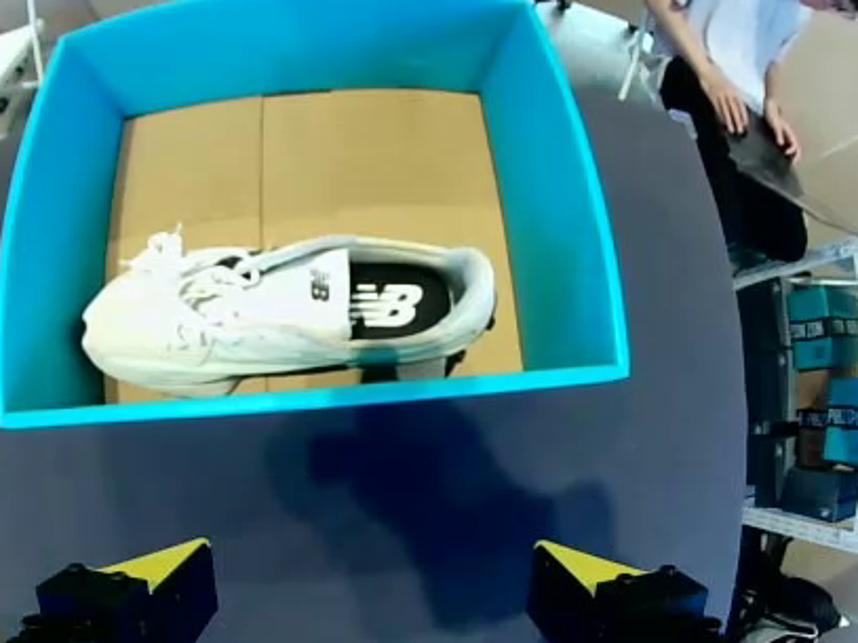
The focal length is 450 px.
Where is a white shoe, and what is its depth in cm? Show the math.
Position in the image: (281, 313)
Edges: (287, 374), (290, 246)
Span in pixels = sqrt((290 - 287)**2 + (374 - 246)**2) = 128 px
Actual span ~ 7.5 cm
Depth = focal length * actual span / span in pixels = 450 * 7.5 / 128 = 26.4 cm
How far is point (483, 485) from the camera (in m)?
0.36
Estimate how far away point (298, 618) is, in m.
0.34
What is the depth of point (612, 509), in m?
0.37
